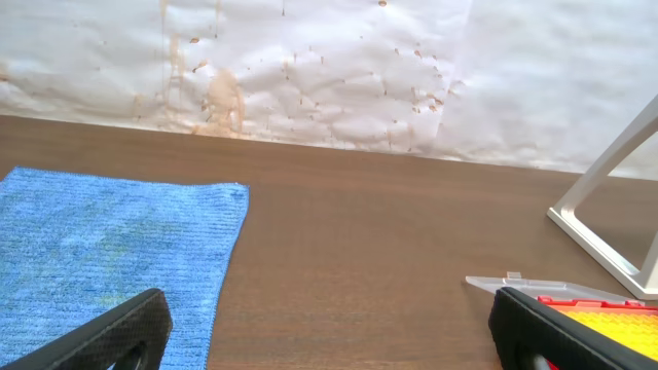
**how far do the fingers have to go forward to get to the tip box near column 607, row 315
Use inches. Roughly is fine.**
5

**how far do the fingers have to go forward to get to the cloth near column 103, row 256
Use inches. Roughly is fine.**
7

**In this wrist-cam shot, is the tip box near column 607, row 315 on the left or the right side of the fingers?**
right

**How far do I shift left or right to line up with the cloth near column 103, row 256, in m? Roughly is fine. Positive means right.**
-0.22

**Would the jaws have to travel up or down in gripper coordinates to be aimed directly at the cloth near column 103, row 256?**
down

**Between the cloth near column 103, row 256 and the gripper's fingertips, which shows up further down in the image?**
the gripper's fingertips

